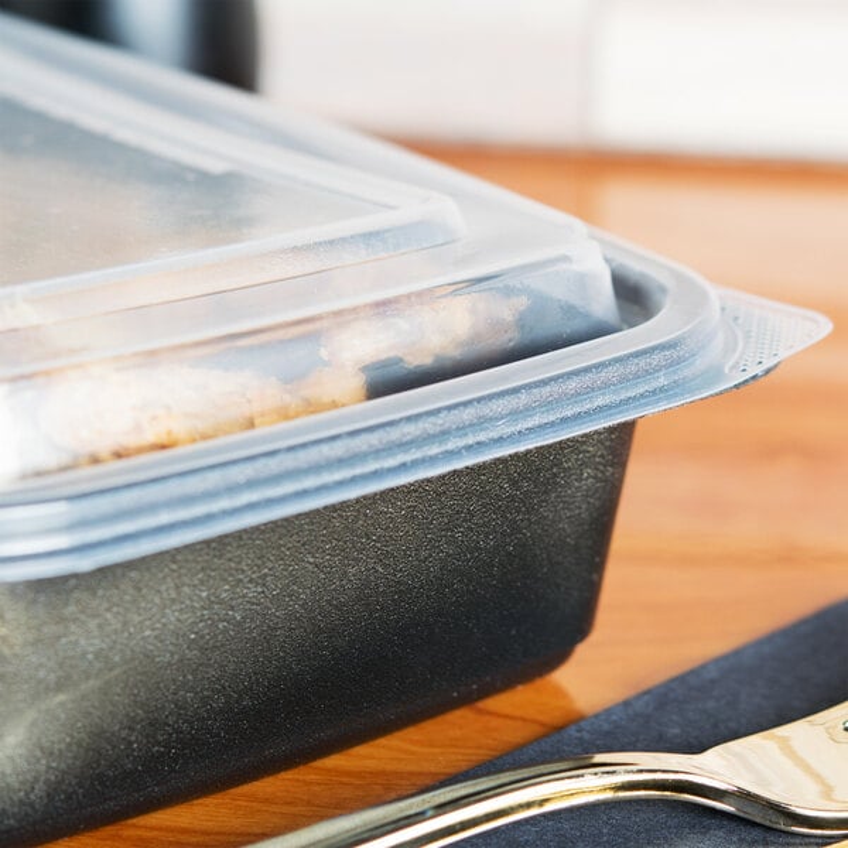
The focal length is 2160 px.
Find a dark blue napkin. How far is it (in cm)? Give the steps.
Position in the image: (691, 728)
Edges: (468, 847), (847, 646)
Span in pixels = √((847 − 468)² + (847 − 646)²) = 429 px
Physical span ≈ 9.5 cm
Distance = focal length × physical span / span in pixels = 2160 × 9.5 / 429 = 47.8 cm
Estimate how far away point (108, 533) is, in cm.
38.9
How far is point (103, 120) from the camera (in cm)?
57.9
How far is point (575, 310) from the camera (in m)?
0.474
